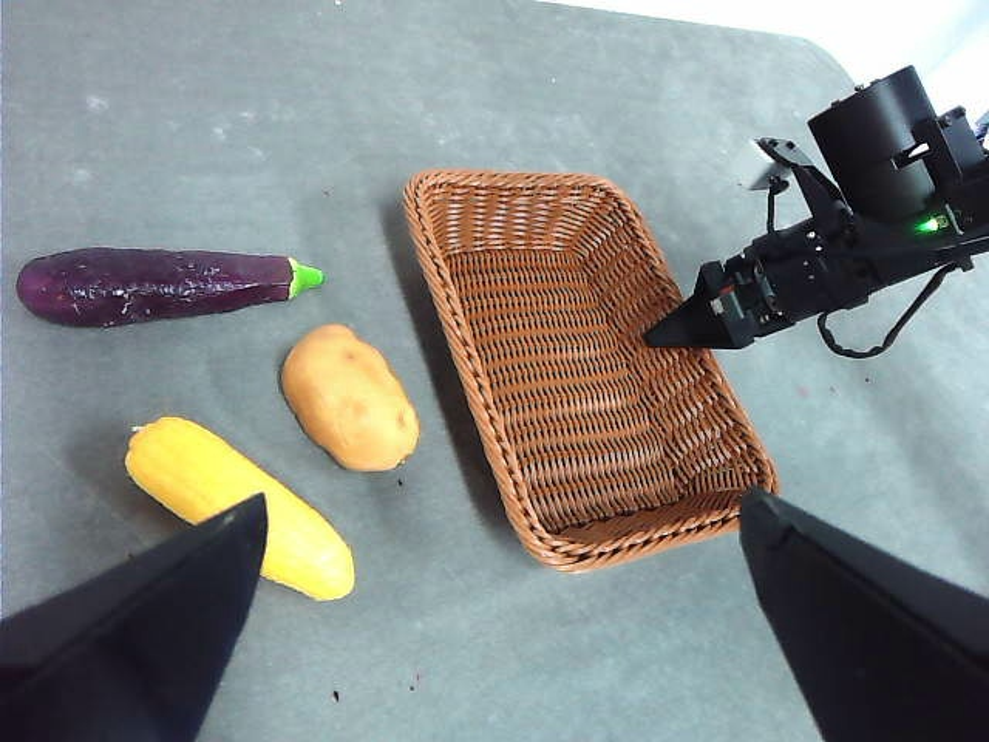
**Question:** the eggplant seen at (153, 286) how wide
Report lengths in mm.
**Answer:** 40 mm.

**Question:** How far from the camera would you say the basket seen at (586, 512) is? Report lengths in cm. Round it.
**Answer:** 46 cm.

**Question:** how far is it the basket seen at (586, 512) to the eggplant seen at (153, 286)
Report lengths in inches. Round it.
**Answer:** 12 in.

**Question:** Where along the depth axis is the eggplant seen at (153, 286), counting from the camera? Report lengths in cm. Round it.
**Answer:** 41 cm.

